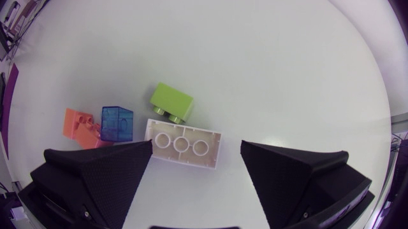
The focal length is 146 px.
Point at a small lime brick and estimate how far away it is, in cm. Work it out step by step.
Position in the image: (172, 102)
Endpoints: (165, 114), (178, 90)
Size in the image = sqrt((178 - 165)^2 + (114 - 90)^2) = 27 px
True size: about 2.1 cm
Distance = focal length * true size / size in the image = 146 * 2.1 / 27 = 11.4 cm
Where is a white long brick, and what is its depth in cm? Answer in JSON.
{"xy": [185, 143], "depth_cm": 11.7}
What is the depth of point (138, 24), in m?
0.160
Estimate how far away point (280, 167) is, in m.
0.060
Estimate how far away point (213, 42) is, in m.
0.154
